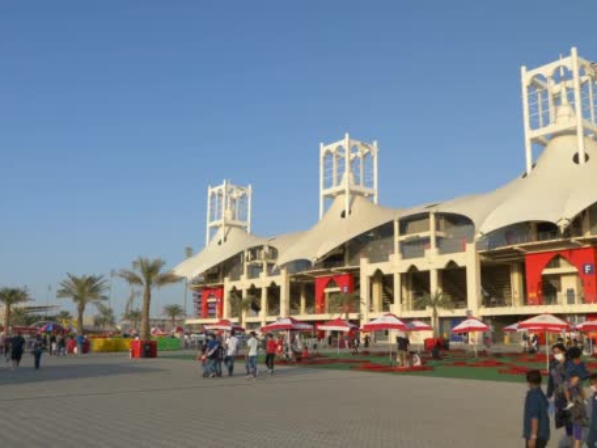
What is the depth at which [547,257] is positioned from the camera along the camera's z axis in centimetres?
4903

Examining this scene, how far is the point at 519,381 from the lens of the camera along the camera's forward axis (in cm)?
1898

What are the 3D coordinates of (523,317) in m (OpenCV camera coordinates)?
(18.71, 7.80, 51.70)

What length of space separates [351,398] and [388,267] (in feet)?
154

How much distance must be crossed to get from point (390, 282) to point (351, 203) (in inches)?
555

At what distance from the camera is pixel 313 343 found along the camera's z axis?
4658 cm

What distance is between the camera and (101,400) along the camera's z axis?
45.2 ft

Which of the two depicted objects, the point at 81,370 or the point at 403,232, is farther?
the point at 403,232

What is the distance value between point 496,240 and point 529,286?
5082 millimetres

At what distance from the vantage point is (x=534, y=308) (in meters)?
47.7

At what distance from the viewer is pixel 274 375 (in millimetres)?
21874

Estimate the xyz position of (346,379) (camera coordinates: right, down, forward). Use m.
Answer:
(1.55, 5.01, 20.12)

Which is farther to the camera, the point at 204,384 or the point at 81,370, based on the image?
the point at 81,370

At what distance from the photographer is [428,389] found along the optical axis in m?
16.6

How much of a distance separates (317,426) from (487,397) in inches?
240

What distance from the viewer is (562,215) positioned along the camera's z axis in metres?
45.2

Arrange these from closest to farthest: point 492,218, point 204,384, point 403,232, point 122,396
point 122,396 < point 204,384 < point 492,218 < point 403,232

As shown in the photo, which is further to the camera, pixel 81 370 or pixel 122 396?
pixel 81 370

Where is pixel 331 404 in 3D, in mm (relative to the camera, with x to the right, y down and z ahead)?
(718, 3860, 13366)

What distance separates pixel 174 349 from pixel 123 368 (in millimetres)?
26882

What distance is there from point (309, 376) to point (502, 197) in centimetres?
3888

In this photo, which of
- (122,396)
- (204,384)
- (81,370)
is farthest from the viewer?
(81,370)

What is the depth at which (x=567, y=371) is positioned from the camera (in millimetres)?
8881
